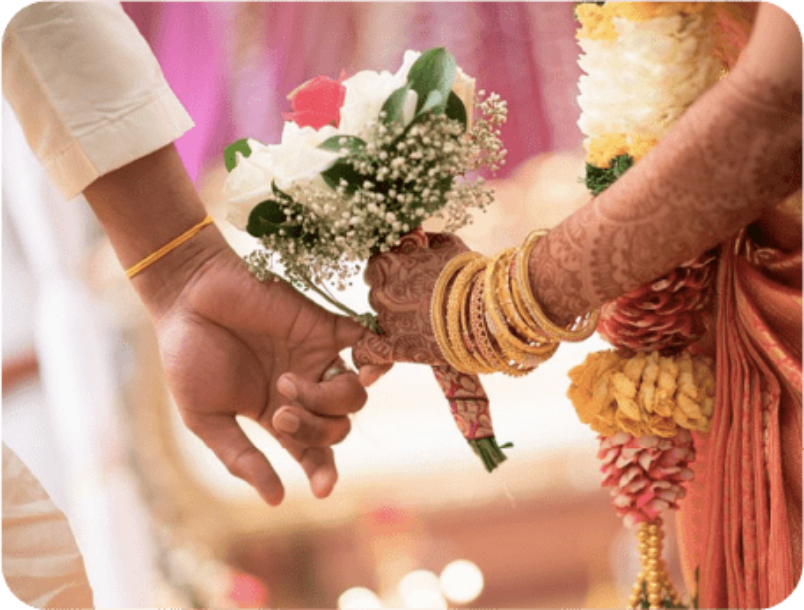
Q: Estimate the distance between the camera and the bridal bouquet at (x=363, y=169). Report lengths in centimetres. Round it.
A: roughly 80 centimetres
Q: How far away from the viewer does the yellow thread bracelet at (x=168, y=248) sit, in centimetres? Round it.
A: roughly 91 centimetres
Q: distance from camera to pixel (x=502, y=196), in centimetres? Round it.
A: roughly 112 centimetres
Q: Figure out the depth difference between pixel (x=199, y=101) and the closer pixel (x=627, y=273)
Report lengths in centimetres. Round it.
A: roughly 40 centimetres
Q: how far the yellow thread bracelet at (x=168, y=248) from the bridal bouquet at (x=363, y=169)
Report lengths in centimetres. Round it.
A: roughly 18 centimetres
